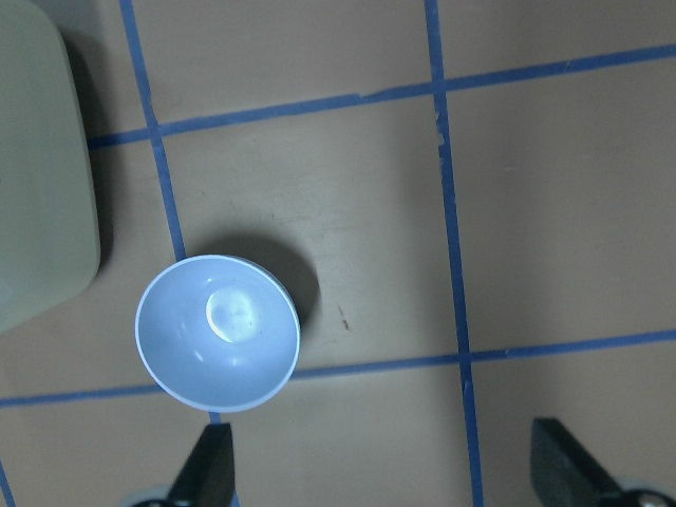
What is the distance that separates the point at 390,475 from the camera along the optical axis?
0.477 meters

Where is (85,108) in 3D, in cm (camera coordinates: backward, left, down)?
(-41.4, 21.6, -12.5)

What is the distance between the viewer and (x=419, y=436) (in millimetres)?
465

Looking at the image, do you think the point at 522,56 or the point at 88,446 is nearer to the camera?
the point at 522,56

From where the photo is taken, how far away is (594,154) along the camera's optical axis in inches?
15.61

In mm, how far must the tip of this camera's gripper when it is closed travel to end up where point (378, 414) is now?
317

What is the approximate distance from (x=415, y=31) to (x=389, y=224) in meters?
0.155

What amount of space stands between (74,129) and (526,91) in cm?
36.0

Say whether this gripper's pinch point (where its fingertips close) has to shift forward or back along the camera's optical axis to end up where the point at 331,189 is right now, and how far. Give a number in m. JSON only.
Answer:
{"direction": "forward", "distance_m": 0.257}

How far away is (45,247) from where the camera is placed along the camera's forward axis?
35.1cm

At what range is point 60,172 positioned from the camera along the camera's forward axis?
1.211 ft

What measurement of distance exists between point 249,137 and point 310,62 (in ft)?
0.257

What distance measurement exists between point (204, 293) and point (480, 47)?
1.012 feet

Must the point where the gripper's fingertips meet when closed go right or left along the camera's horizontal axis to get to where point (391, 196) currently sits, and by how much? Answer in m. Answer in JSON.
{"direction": "right", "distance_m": 0.030}

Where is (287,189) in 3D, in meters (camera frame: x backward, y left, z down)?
(-0.420, 0.045, -0.056)

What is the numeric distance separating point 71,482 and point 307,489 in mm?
246

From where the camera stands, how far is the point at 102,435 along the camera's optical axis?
0.488 metres

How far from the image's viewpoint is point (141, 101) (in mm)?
410

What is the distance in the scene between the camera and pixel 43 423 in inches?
19.25

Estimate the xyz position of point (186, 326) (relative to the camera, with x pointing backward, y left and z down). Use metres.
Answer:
(-0.438, 0.138, 0.064)

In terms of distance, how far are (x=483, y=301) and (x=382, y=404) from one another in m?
0.134

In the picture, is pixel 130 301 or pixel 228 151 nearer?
pixel 228 151

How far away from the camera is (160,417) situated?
1.576 feet

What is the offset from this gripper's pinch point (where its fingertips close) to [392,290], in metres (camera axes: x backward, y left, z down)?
(-0.274, -0.033, -0.026)

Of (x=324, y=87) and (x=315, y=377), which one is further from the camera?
(x=315, y=377)

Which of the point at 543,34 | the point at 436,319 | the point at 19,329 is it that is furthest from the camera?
the point at 19,329

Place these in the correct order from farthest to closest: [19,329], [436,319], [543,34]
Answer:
[19,329] > [436,319] > [543,34]
